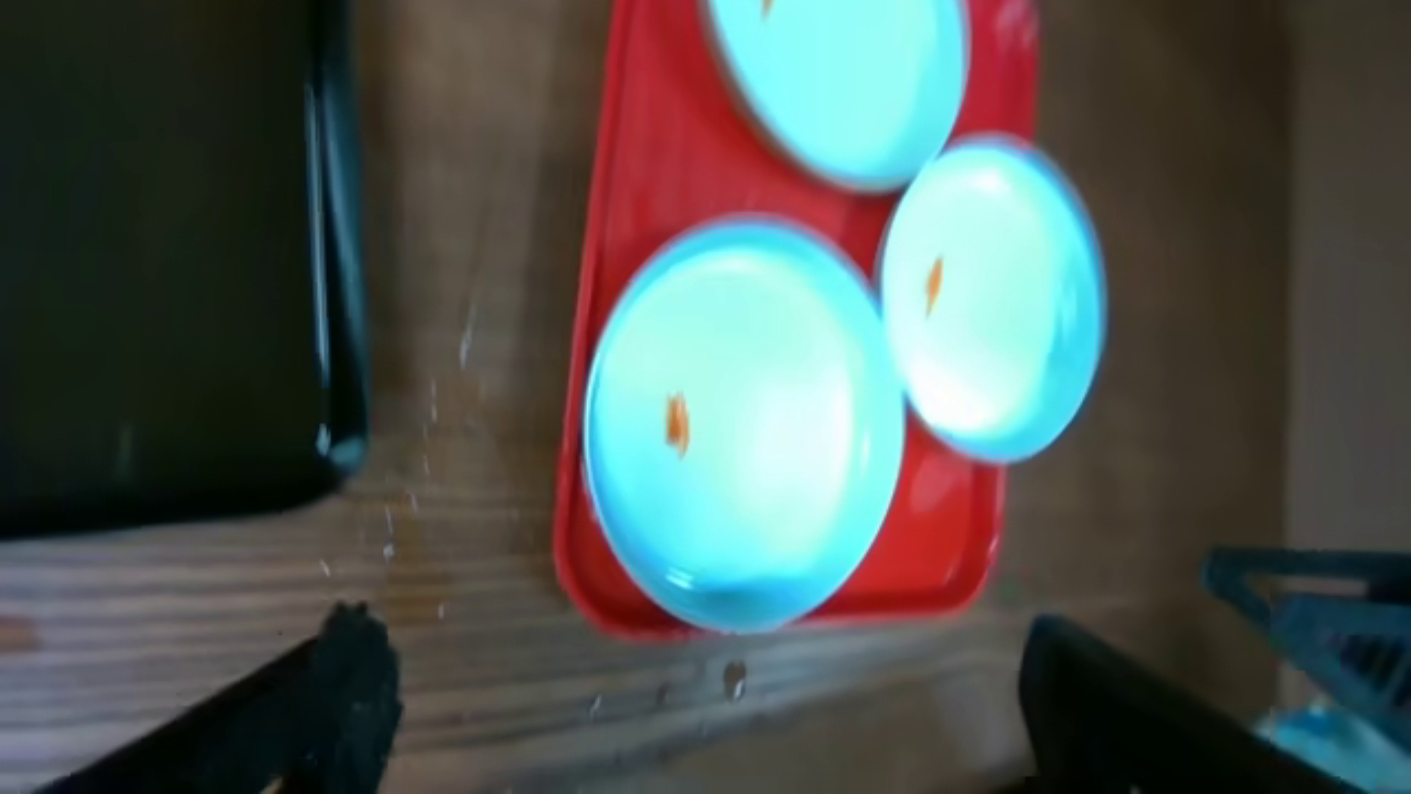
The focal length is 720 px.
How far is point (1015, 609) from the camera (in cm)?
48.2
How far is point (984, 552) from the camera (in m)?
0.444
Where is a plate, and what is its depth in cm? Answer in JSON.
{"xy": [741, 398], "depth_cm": 34.3}
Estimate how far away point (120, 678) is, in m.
0.213
